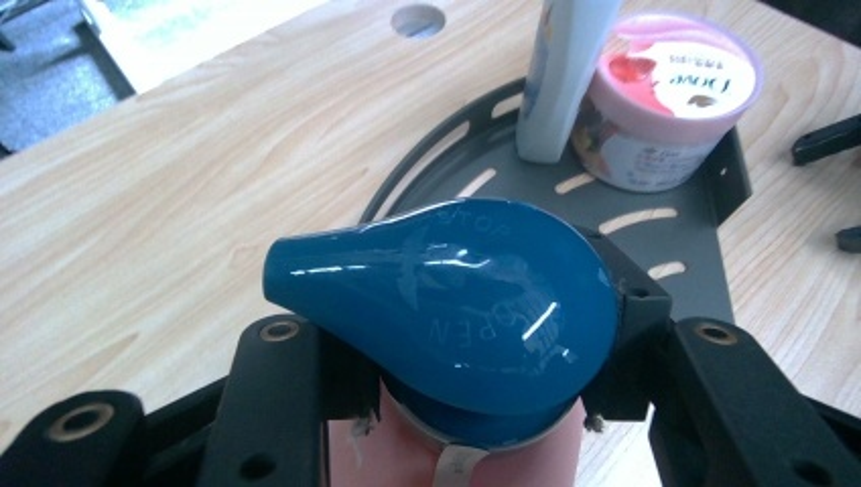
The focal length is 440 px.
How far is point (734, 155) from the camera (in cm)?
27.1
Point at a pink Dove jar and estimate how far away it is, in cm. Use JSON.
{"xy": [677, 80], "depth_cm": 25.3}
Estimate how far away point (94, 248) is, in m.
0.29
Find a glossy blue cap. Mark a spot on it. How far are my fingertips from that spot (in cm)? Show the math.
Where the fingertips would meet: at (468, 273), depth ≈ 11.4 cm
Glossy blue cap: at (461, 289), depth ≈ 7.1 cm
Ahead = object depth - fingertip depth = 7.1 - 11.4 = -4.3 cm
Right of the fingertips ≈ -0.5 cm
Down from the fingertips ≈ 0.0 cm
Total distance = √(ahead² + right² + down²) = √((-4.3)² + (-0.5)² + 0.0²) = 4.3 cm
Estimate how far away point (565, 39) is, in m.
0.22
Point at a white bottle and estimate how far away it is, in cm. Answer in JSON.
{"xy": [575, 25], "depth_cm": 20.8}
